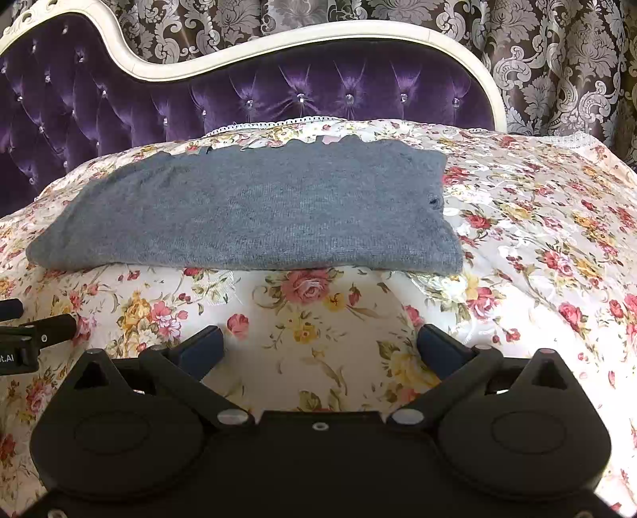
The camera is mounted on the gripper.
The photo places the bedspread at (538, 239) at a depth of 184 millimeters.
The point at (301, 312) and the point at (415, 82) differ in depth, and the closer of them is the point at (301, 312).
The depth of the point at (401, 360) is 123 millimeters.
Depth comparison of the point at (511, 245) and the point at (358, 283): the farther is the point at (511, 245).
